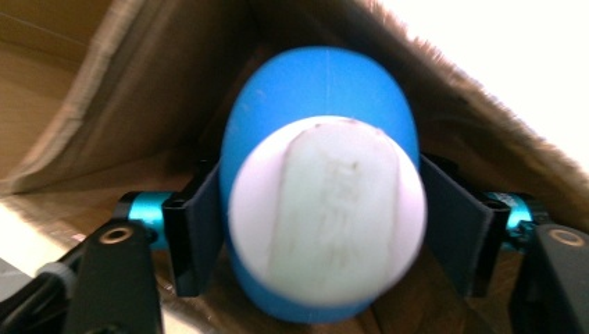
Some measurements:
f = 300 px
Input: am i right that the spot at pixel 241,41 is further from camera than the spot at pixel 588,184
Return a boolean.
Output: true
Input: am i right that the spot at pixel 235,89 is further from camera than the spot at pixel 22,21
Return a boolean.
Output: true
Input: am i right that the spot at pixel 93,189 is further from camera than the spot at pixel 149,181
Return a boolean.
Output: false
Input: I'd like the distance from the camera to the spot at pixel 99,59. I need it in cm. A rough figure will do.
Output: roughly 8 centimetres
